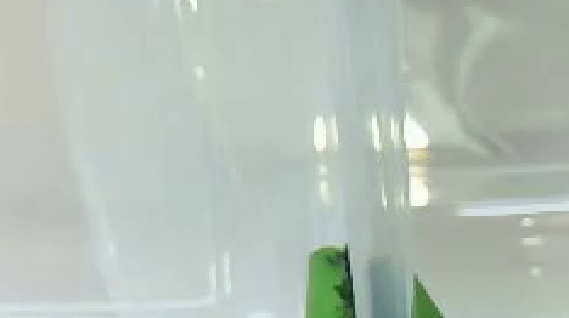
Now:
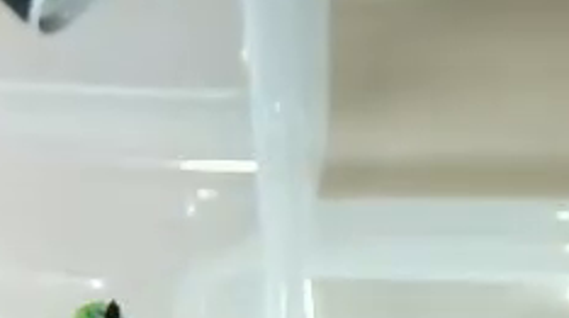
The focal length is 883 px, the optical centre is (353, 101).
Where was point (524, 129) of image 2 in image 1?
out of view
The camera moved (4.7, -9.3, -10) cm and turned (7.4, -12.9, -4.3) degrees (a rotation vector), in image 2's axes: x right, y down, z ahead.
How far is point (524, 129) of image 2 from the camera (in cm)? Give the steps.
Same point in image 1: out of view, so can't triangulate
Depth ≈ 39.9 cm
